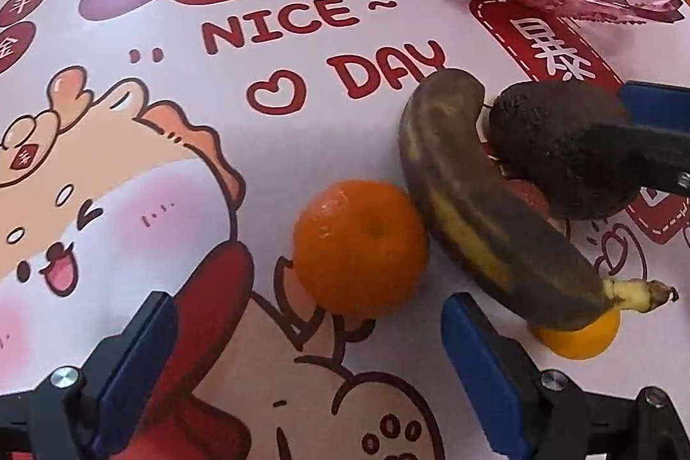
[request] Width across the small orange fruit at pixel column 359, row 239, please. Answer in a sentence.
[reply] The span of the small orange fruit at pixel column 359, row 239 from edge to edge is 4.2cm.
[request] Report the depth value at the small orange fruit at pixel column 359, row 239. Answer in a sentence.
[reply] The distance between the lens and the small orange fruit at pixel column 359, row 239 is 11.5cm.
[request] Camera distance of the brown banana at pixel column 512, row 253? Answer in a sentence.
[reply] The camera sees the brown banana at pixel column 512, row 253 at a depth of 10.0cm.
